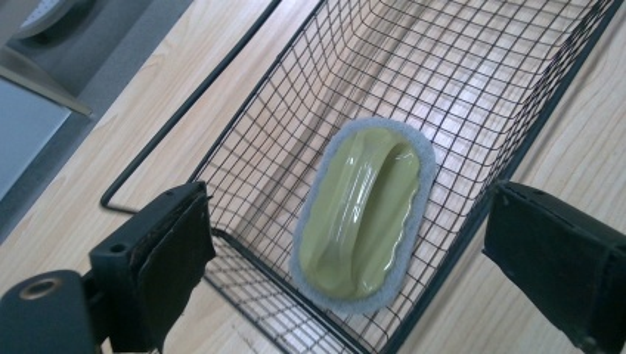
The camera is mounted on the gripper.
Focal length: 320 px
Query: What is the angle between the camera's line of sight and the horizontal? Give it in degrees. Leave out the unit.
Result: 66
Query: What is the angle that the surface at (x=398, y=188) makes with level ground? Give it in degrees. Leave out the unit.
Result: 24
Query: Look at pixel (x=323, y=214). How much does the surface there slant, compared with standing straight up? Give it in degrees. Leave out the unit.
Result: 64
